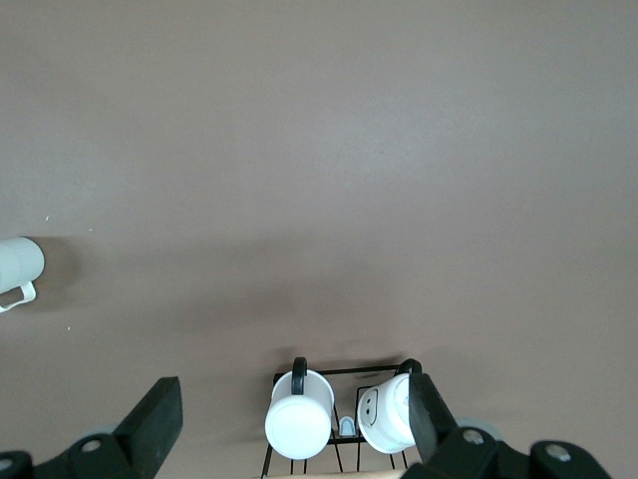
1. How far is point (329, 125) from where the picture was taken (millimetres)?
583 mm
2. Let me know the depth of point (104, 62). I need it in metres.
0.575 m
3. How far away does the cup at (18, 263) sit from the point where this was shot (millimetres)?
572 mm
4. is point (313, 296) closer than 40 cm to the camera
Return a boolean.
False
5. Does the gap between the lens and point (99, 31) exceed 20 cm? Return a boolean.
True
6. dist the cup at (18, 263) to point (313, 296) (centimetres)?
44.8 cm
